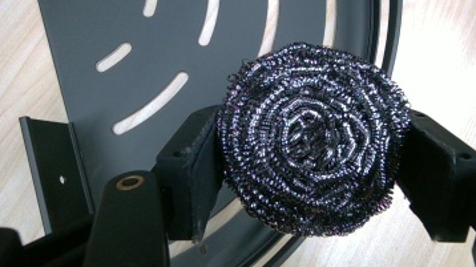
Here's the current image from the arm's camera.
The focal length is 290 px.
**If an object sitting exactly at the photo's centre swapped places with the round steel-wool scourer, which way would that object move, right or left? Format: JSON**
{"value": "right"}

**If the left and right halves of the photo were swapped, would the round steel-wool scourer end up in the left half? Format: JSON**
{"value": "yes"}

